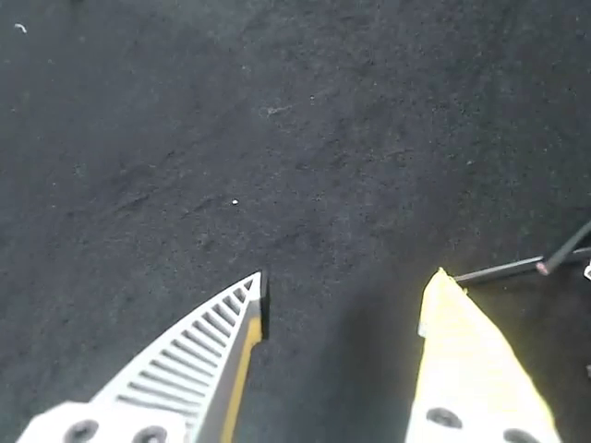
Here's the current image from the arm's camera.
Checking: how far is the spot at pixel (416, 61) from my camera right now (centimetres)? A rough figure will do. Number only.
21
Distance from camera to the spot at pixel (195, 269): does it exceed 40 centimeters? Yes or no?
no
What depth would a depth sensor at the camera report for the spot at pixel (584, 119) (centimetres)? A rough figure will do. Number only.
18
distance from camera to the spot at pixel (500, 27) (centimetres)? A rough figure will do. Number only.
21
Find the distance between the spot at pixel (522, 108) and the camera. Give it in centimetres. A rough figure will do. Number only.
19
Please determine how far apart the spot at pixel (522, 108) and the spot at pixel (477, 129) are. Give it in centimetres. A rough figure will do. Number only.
2
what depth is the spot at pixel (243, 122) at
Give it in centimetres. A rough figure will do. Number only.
21
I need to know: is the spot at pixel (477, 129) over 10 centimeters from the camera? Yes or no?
yes
